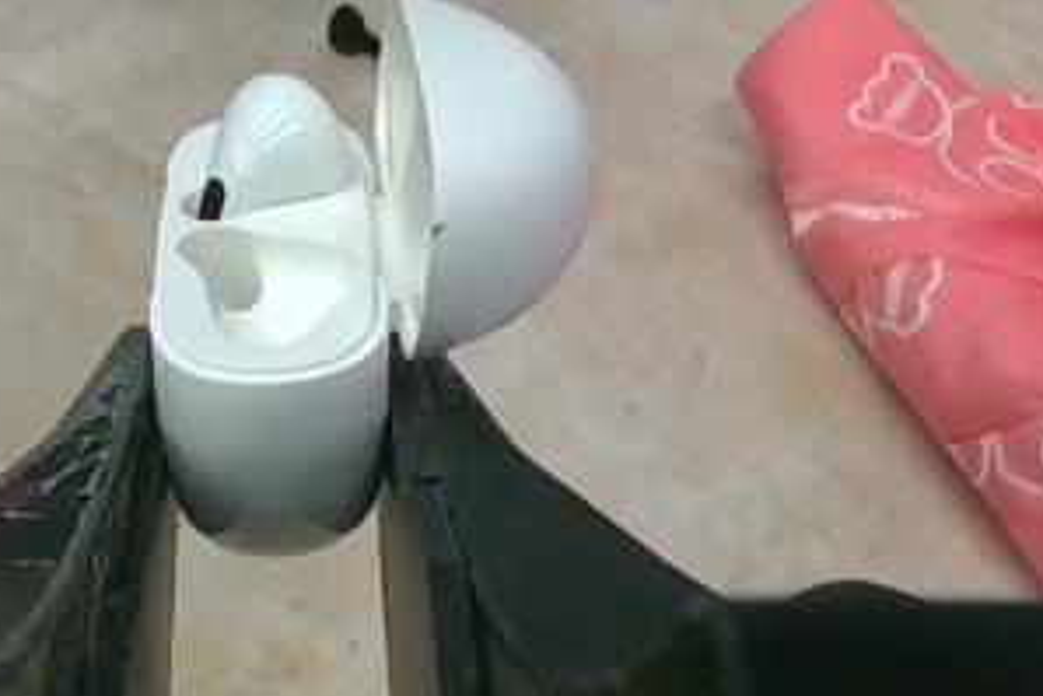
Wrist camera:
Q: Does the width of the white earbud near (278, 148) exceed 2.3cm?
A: no
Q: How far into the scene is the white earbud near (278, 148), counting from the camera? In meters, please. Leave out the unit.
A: 0.130
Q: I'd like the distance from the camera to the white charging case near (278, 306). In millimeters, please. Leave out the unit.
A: 118
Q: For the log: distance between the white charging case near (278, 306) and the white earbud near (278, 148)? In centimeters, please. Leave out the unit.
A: 1.9
